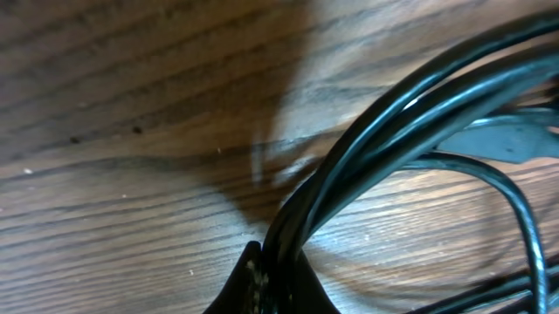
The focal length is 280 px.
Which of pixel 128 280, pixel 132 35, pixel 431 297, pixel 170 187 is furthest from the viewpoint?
pixel 431 297

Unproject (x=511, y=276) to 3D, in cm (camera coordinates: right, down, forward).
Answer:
(11.8, 6.1, 14.4)

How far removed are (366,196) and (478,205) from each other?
0.05 metres

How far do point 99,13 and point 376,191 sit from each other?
0.10 meters

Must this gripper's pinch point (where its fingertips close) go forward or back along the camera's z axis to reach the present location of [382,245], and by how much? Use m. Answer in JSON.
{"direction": "forward", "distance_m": 0.023}

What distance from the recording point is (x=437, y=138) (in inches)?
3.18

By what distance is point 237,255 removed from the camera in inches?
4.40

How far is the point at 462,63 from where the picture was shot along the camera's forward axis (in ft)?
0.25

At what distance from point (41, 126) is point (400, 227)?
124 mm

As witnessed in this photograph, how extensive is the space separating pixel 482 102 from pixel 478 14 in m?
0.02

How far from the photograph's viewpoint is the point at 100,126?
0.252ft

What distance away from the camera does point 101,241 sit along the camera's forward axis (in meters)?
0.10

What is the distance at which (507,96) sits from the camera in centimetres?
7.8

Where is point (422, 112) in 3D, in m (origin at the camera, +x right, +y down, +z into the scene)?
(0.039, -0.012, 0.078)

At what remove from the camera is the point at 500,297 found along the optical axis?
0.14 m

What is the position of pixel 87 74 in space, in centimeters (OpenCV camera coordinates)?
(-4.8, -2.1, 6.9)

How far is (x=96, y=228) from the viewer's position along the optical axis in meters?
0.10

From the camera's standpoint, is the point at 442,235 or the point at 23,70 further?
the point at 442,235

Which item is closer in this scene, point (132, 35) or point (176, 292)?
point (132, 35)

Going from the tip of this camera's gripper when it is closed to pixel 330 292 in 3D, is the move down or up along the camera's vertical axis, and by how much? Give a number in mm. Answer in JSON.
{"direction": "down", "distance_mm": 30}

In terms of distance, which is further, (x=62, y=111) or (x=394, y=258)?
(x=394, y=258)

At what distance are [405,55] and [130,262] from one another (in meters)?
0.12

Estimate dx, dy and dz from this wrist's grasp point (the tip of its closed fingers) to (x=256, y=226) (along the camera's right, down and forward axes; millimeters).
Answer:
(-8, -9, 9)

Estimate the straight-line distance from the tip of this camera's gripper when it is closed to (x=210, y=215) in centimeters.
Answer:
2.7

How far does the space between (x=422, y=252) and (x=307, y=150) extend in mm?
79

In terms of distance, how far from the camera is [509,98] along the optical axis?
0.08 metres

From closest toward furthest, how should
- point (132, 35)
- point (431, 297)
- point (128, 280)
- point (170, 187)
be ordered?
point (132, 35) < point (170, 187) < point (128, 280) < point (431, 297)
